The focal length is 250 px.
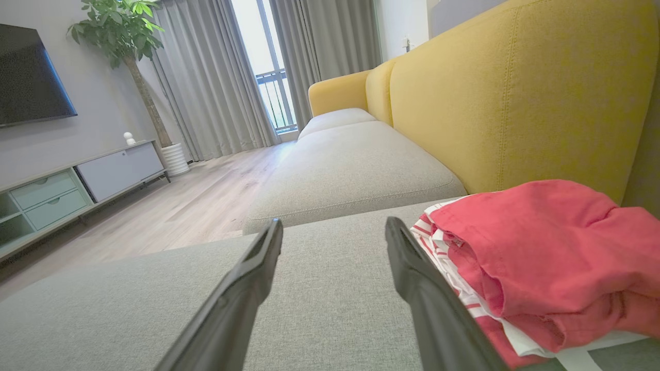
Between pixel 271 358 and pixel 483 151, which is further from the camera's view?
pixel 483 151

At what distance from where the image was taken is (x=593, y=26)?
392 mm

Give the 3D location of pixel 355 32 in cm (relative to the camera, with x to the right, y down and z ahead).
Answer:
(30.7, -216.0, 312.7)

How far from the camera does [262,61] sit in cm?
346.0

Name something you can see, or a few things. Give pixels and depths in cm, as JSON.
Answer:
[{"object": "yellow backrest", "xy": [516, 77], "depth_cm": 44.2}]

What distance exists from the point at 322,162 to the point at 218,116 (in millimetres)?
3345

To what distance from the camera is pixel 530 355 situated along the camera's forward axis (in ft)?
0.539

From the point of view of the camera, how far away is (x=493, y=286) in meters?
0.180

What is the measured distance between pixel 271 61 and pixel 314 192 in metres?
3.516

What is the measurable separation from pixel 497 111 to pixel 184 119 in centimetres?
404.1

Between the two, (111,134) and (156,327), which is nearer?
(156,327)

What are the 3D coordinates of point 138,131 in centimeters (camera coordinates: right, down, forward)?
(-221.5, -86.5, 287.5)

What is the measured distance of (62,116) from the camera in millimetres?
2016

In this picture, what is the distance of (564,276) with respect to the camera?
172mm

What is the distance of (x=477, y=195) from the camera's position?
0.867 ft

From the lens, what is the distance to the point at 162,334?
25.9cm

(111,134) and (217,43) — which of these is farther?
(217,43)

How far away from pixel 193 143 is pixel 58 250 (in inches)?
94.36
